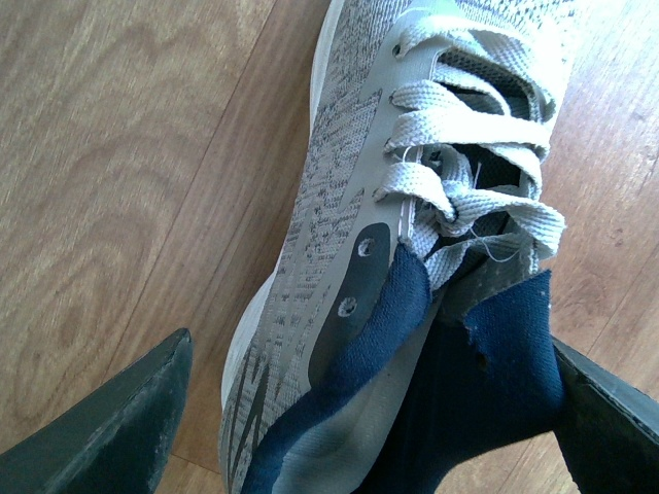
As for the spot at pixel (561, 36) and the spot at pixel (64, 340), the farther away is the spot at pixel (64, 340).
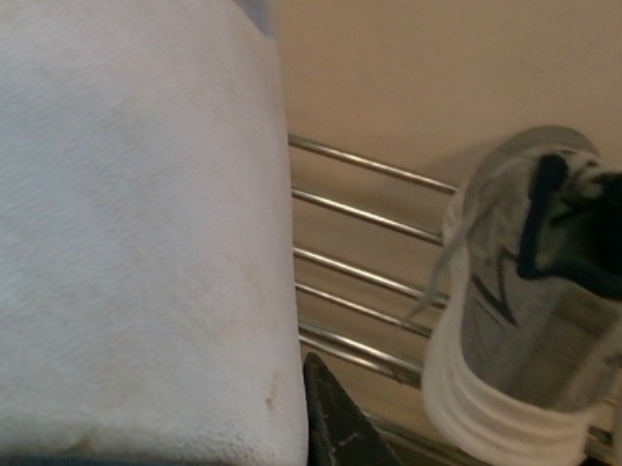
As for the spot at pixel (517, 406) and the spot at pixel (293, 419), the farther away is the spot at pixel (517, 406).
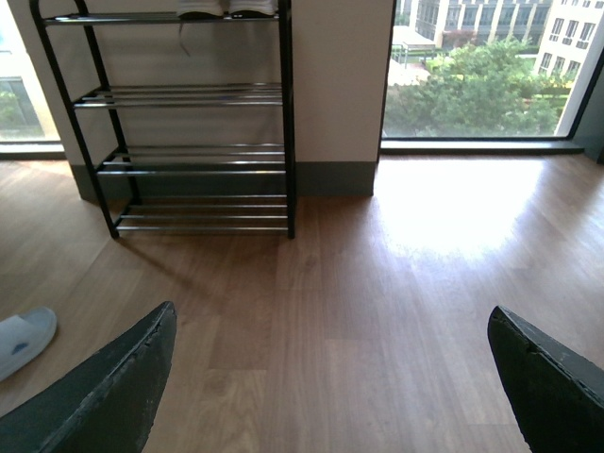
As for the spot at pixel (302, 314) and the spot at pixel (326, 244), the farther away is the spot at pixel (326, 244).
